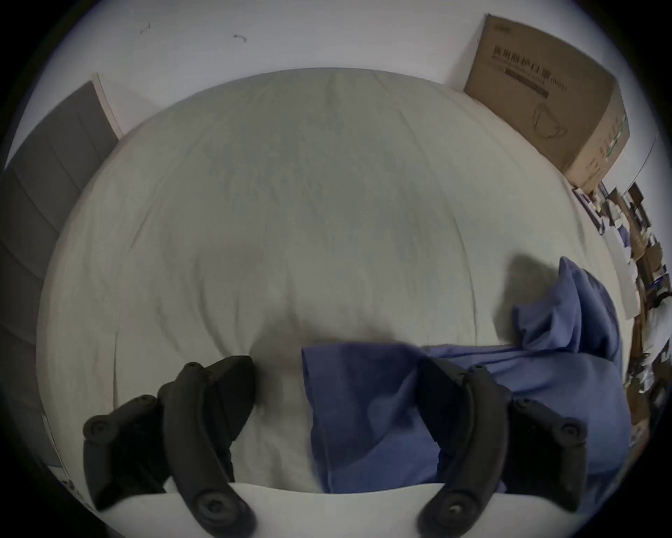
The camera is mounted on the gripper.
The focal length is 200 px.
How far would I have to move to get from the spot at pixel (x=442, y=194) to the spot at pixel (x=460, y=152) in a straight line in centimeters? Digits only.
11.0

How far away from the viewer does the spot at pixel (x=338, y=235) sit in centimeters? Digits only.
12.2

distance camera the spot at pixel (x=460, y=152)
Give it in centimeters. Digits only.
18.6

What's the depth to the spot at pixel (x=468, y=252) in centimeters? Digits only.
12.2

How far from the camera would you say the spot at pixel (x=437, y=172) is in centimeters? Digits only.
15.9

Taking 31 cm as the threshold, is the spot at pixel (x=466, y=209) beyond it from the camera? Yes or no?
no

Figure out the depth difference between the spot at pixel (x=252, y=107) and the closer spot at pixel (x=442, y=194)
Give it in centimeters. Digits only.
8.2

